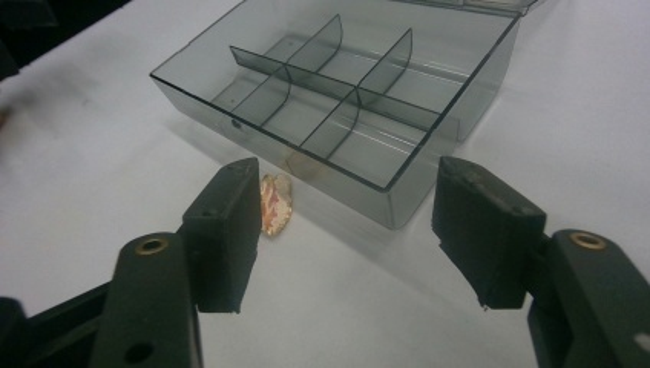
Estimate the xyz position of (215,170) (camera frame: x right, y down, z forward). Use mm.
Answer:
(-70, -8, 213)

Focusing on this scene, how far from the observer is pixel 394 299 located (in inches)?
5.64

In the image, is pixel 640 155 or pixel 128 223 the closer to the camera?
pixel 640 155

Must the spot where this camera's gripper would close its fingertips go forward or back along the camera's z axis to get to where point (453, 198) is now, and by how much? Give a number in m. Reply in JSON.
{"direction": "back", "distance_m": 0.026}

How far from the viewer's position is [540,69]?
0.198 meters

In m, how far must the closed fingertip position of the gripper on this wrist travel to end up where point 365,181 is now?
0.018

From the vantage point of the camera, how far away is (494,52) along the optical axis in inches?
6.00

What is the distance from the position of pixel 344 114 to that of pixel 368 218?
67mm

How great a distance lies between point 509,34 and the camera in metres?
0.159

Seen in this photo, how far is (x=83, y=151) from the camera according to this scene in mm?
262

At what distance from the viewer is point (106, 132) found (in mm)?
270

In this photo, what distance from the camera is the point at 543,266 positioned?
69 millimetres

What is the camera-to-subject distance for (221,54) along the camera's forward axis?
9.64 inches

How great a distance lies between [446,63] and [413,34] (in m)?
0.028

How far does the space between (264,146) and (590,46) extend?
20.3 centimetres

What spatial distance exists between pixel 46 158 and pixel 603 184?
372mm

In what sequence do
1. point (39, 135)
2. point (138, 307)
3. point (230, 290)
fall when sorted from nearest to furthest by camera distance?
point (138, 307) < point (230, 290) < point (39, 135)

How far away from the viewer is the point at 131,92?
296 millimetres

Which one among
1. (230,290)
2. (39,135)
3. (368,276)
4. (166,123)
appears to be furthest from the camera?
(39,135)

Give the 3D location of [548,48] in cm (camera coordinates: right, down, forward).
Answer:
(13.9, -8.4, 20.6)

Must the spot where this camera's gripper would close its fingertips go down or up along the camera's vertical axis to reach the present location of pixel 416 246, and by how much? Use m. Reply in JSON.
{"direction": "down", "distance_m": 0.022}

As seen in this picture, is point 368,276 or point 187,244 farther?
point 368,276

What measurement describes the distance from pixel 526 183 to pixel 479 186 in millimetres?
100

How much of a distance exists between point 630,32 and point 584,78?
0.048 metres

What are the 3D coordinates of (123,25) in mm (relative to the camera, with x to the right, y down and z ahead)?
(-236, -186, 387)

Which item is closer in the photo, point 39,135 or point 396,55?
point 396,55

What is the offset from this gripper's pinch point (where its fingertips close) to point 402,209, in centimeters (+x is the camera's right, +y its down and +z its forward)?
(2.5, 0.5, 3.2)
